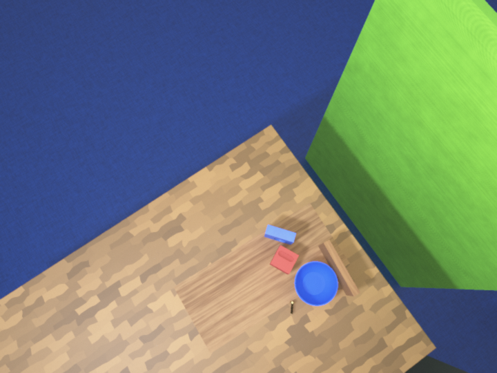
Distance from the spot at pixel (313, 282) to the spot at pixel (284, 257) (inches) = 4.8
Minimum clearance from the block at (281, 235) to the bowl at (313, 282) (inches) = 2.7
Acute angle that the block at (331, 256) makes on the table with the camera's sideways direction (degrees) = 62
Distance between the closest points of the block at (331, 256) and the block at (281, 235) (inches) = 3.1
